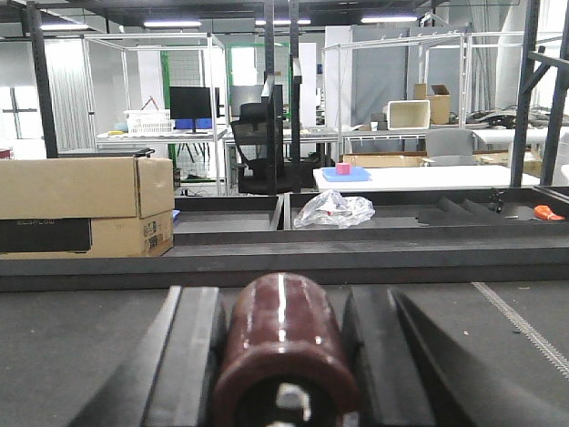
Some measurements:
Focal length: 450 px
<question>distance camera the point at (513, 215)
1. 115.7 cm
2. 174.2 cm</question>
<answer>2</answer>
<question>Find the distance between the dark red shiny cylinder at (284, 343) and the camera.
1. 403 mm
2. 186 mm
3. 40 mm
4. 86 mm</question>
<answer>4</answer>
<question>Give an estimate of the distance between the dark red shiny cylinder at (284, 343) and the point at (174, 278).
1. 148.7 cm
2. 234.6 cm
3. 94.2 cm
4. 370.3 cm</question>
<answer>3</answer>
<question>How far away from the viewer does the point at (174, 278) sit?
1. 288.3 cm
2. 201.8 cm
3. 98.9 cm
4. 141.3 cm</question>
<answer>3</answer>
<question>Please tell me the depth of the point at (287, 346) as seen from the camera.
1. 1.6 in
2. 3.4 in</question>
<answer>2</answer>
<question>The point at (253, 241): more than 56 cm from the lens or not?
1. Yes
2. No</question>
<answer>1</answer>
